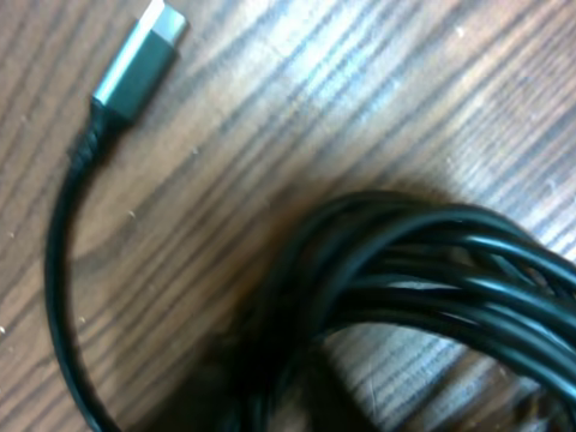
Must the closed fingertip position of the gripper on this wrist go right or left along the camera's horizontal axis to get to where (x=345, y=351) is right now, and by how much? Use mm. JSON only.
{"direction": "right", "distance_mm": 20}

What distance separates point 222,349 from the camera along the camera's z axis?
0.08 meters

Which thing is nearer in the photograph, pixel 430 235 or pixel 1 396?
pixel 430 235

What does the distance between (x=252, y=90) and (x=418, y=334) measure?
74 millimetres

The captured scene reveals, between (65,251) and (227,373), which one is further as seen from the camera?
(65,251)

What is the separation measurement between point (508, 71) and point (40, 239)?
4.98 inches

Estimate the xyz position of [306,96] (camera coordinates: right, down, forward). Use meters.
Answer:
(0.004, -0.029, 0.094)

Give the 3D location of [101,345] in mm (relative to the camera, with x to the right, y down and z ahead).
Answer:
(-53, 37, 108)

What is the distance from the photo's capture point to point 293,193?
0.321ft

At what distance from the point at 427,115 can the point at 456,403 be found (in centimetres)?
7.3

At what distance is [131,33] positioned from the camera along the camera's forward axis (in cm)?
9.5

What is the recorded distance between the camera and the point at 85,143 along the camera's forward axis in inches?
3.93

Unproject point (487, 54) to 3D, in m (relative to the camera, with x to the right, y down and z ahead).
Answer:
(0.045, -0.037, 0.090)

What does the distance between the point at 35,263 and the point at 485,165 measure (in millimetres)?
121

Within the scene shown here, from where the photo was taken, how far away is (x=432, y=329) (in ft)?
0.28

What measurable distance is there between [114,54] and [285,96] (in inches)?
1.77

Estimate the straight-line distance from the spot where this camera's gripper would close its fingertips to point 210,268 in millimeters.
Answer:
26

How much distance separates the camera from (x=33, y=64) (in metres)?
0.10

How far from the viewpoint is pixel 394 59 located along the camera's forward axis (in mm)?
92

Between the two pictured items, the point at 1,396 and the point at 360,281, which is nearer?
the point at 360,281

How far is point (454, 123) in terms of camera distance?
0.09 metres

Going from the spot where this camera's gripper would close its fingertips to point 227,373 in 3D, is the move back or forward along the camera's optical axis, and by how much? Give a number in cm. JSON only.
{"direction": "back", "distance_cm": 2.1}

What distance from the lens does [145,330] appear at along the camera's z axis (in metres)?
0.11

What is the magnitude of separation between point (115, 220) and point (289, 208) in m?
0.05

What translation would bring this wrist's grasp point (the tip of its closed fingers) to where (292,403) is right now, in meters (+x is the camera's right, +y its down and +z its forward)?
(0.006, 0.017, 0.011)
